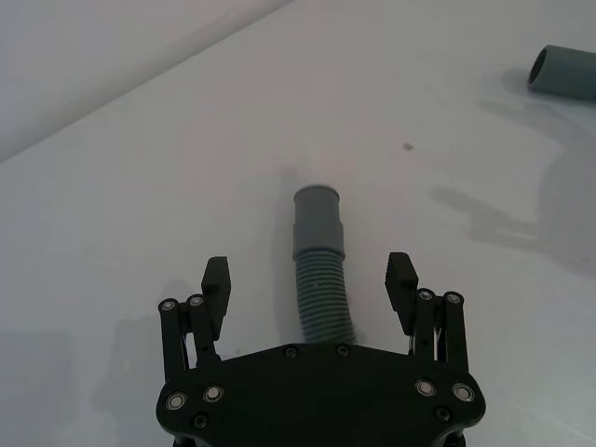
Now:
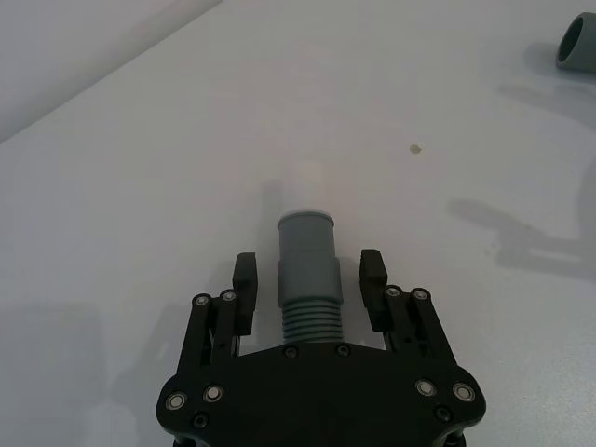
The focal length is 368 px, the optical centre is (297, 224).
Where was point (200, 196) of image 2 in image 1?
[228, 177]
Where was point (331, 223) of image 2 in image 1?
[338, 197]
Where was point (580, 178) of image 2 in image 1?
[542, 175]
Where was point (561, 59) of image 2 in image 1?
[530, 81]
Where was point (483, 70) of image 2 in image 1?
[467, 88]
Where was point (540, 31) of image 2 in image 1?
[515, 59]
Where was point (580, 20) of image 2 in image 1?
[545, 50]
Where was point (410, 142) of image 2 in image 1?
[403, 141]
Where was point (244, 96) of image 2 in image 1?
[267, 100]
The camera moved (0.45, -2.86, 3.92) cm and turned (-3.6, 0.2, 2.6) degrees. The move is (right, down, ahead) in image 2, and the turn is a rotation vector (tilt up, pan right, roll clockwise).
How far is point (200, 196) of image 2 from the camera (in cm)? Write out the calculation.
Same point in image 1: (228, 177)
Lens distortion: small
With the camera's turn undone = (228, 177) rotated by (3.6, -0.2, -2.6) degrees = (223, 157)
Disparity in y = 157 - 196 = -39 px
Pixels from centre = 157 - 224 = -67 px
Depth = (focal length * move down - pixels from centre * move ahead) / disparity = (368 * (-2.86) - (-67) * 3.92) / (-39) = (-1052.48 - (-262.64)) / (-39) = -789.84 / (-39) = 20.3 cm
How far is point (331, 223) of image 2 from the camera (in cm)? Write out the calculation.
Same point in image 1: (338, 197)
Lens distortion: small
With the camera's turn undone = (338, 197) rotated by (3.6, -0.2, -2.6) degrees = (335, 172)
Disparity in y = 172 - 223 = -51 px
Pixels from centre = 172 - 224 = -52 px
Depth = (focal length * move down - pixels from centre * move ahead) / disparity = (368 * (-2.86) - (-52) * 3.92) / (-51) = (-1052.48 - (-203.84)) / (-51) = -848.64 / (-51) = 16.6 cm
